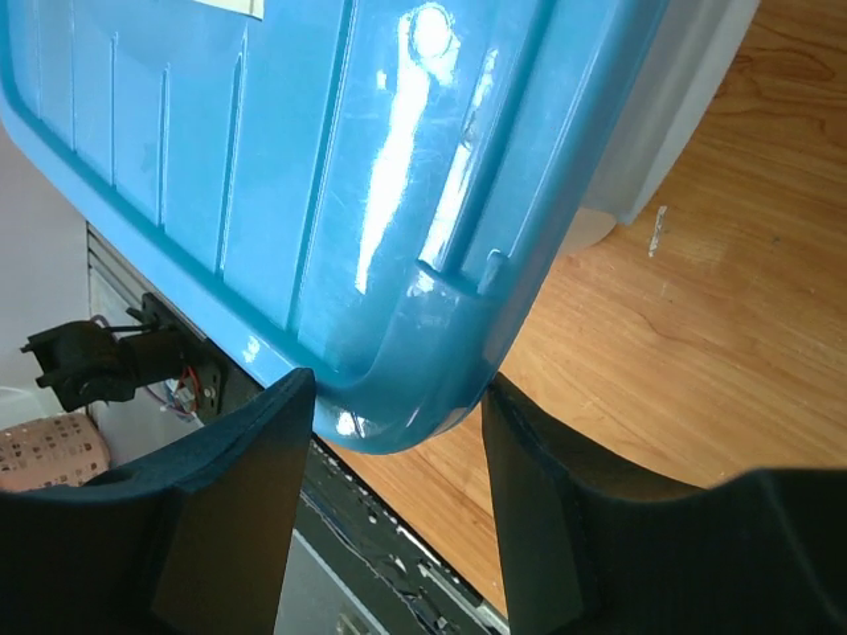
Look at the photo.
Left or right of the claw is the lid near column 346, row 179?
Left, no doubt.
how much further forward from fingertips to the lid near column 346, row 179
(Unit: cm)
3.9 centimeters in the pointing direction.
